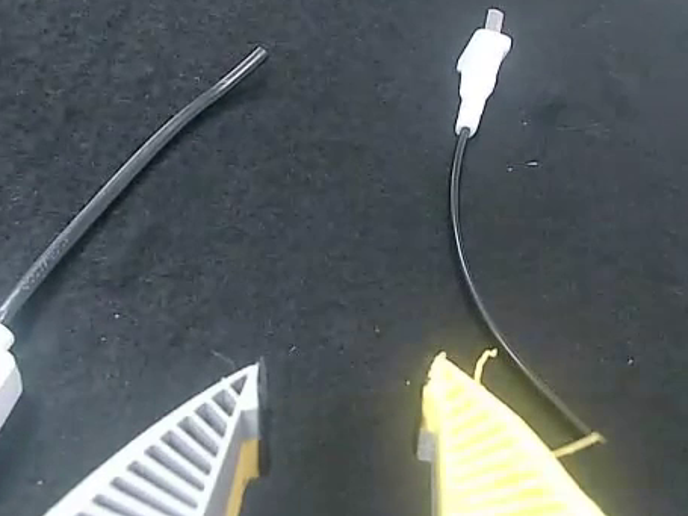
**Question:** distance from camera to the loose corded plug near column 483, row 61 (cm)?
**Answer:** 27.9 cm

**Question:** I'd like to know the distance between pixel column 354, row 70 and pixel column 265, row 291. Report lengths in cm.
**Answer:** 10.9 cm

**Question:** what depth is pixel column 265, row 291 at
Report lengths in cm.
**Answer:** 21.0 cm

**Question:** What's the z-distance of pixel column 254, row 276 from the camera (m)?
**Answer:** 0.212 m

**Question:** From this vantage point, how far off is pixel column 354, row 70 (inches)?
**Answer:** 10.8 in

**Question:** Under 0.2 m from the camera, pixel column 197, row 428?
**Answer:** yes

